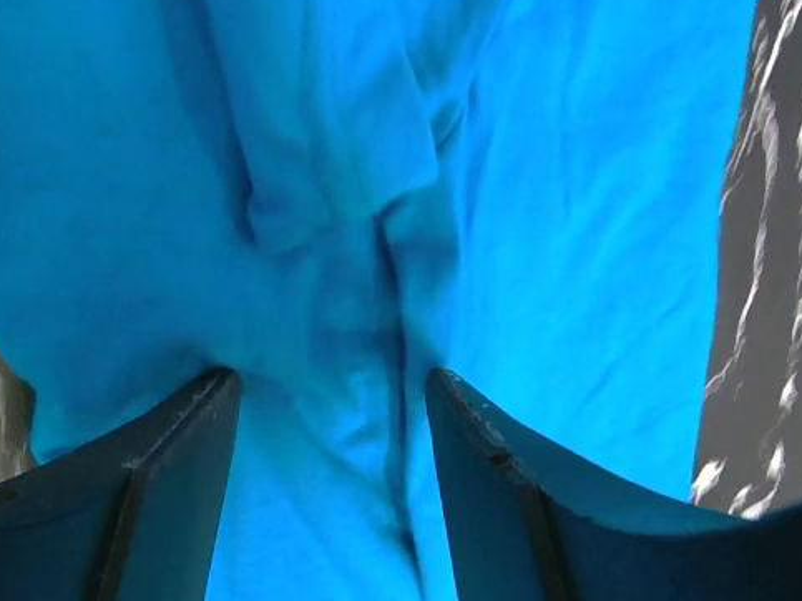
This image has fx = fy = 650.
Distance between end-effector fingertips and the blue cloth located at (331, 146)?
Options: 54 mm | 107 mm
54 mm

